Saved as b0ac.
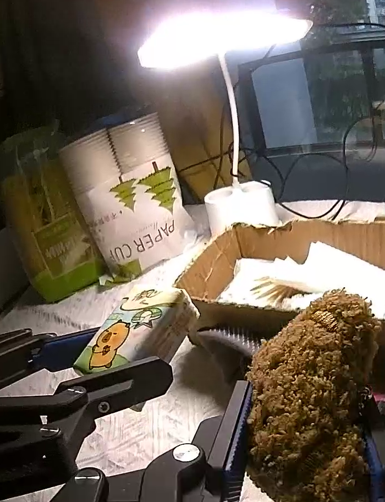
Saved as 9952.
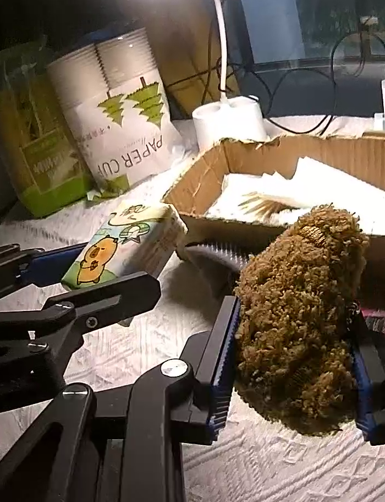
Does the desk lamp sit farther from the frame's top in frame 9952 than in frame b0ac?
no
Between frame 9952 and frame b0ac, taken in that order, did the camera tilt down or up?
up
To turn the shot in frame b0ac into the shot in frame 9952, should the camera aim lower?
yes
